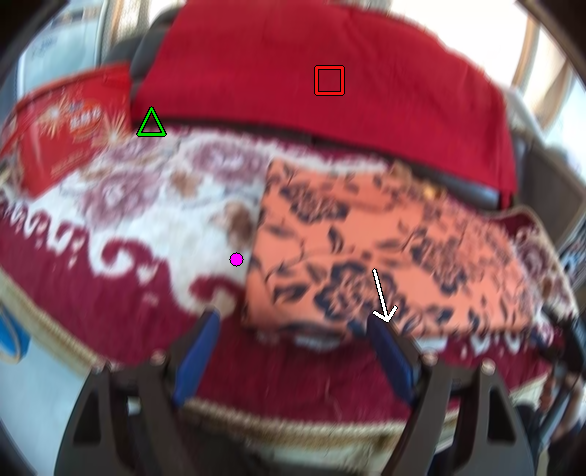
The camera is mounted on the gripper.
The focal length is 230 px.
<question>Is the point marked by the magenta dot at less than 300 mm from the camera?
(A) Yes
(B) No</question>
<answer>A</answer>
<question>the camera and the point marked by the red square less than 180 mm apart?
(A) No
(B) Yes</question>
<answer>A</answer>
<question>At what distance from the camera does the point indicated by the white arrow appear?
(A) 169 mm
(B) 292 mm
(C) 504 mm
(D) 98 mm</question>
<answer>D</answer>
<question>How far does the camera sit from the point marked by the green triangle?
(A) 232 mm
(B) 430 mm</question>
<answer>B</answer>
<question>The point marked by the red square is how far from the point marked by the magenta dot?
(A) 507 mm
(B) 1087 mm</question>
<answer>A</answer>
